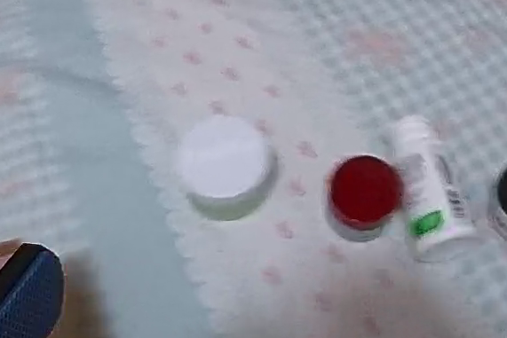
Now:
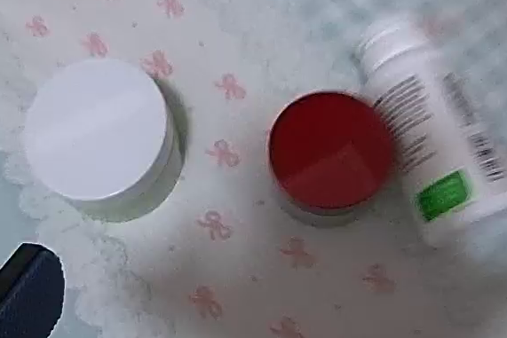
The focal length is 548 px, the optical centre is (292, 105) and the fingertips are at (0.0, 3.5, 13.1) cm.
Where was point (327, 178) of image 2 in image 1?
[357, 208]
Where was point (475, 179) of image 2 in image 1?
[447, 216]
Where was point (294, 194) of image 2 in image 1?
[336, 216]
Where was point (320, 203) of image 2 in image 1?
[351, 224]
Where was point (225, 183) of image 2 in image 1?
[295, 205]
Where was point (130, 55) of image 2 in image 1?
[245, 118]
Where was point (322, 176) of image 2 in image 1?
[354, 207]
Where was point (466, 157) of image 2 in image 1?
[443, 202]
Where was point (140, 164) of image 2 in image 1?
[248, 183]
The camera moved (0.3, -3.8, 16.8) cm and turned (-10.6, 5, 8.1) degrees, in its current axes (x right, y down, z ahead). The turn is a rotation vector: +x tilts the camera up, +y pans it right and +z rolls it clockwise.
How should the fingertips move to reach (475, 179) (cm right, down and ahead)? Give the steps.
Same point in image 1: (447, 216)
Lens distortion: small
Corrected for the turn = (447, 216) rotated by (10.6, -5, -8.1) degrees = (401, 94)
Shift in y = 94 − 179 = -85 px
Pixels from centre = 94 − 105 = -11 px
Depth = (focal length × move down − pixels from centre × move ahead) / shift = (548 × (-3.8) − (-11) × 16.8) / (-85) = (-2082.4 − (-184.8)) / (-85) = -1897.6 / (-85) = 22.3 cm
Right of the camera ≈ 7.8 cm
Down from the camera ≈ 3.2 cm
From the fingertips = (right, down, depth) − fingertips = (7.8, 3.2, 22.3) − (0.0, 3.5, 13.1) = (7.8, -0.3, 9.2) cm
Between the fingers? no
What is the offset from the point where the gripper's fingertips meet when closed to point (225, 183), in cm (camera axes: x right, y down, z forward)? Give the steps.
Same point in image 1: (295, 205)
Lens distortion: small
Corrected for the turn = (295, 205) rotated by (10.6, -5, -8.1) degrees = (254, 105)
Shift in y = 105 − 183 = -78 px
Pixels from centre = 105 − 105 = 0 px
Depth = (focal length × move down − pixels from centre × move ahead) / shift = (548 × (-3.8) − 0 × 16.8) / (-78) = (-2082.4 − 0) / (-78) = -2082.4 / (-78) = 26.7 cm
Right of the camera = (x − centre x) × depth / focal length = (225 − 292) × 26.7 / 548 = -3.3 cm
Down from the camera = (y − centre y) × depth / focal length = (183 − 105) × 26.7 / 548 = 3.8 cm
From the fingertips = (right, down, depth) − fingertips = (-3.3, 3.8, 26.7) − (0.0, 3.5, 13.1) = (-3.3, 0.3, 13.6) cm
Between the fingers? no
